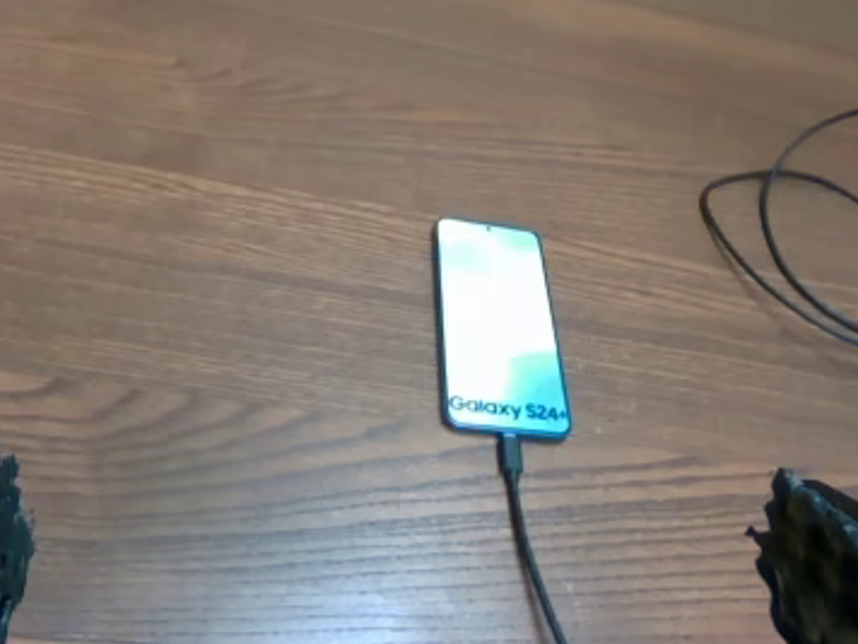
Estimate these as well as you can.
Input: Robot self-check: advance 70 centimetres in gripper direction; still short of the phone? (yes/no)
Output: No
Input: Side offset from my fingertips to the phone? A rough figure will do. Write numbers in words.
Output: Right six centimetres
